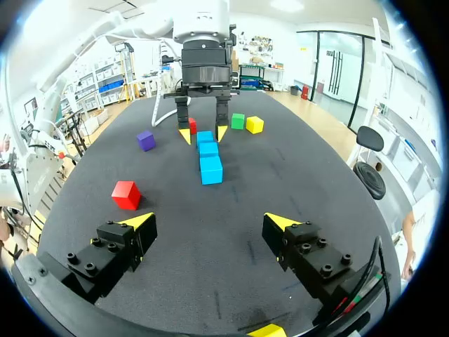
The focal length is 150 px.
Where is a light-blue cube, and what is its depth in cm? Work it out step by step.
Location: (211, 166)
Opposite edges: (210, 156), (213, 183)
Size in the image = √((213 − 210)² + (183 − 156)²) = 27 px
Physical size ≈ 4.1 cm
Depth = focal length × physical size ÷ size in the image = 150 × 4.1 ÷ 27 = 22.8 cm
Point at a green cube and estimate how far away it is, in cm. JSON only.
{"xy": [237, 123], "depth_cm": 35.1}
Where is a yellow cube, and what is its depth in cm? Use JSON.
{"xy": [255, 124], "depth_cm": 32.9}
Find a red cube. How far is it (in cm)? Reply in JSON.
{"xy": [125, 194], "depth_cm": 16.8}
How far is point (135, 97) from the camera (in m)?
3.242
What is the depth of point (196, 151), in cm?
28.9
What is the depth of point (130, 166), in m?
0.257
